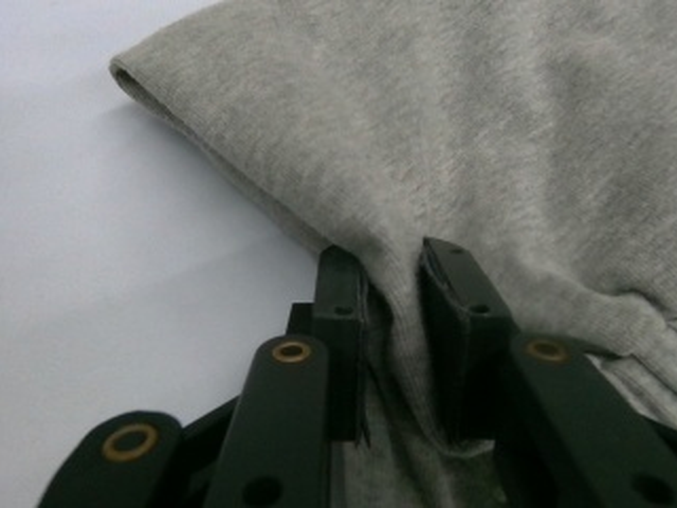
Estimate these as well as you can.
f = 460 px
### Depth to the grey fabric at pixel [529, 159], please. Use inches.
About 3.8 in.

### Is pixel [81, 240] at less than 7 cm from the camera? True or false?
False.

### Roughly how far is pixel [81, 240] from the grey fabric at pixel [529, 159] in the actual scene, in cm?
approx 10.4 cm

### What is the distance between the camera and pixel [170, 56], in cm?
Approximately 9.0 cm.

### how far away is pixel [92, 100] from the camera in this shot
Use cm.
That's 12.3 cm.

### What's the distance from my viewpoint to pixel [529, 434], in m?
0.062 m or so.

